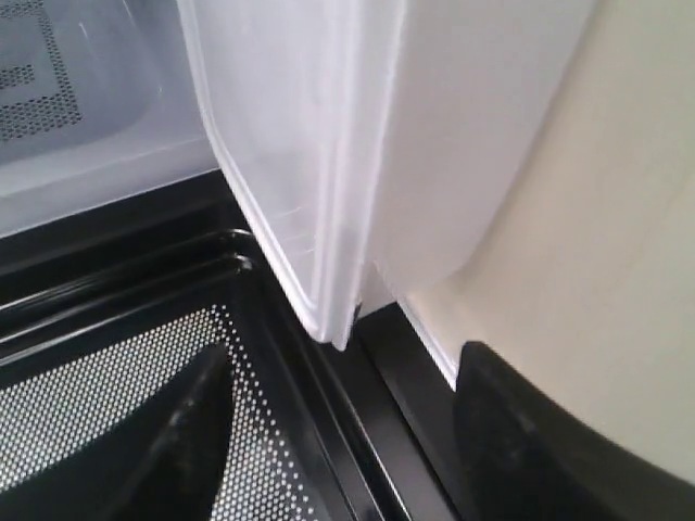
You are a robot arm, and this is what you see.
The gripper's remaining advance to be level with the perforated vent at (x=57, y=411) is 7 cm.
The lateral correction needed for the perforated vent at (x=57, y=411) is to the left.
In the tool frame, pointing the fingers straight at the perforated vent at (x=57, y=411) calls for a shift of 11 cm left and 7 cm down.
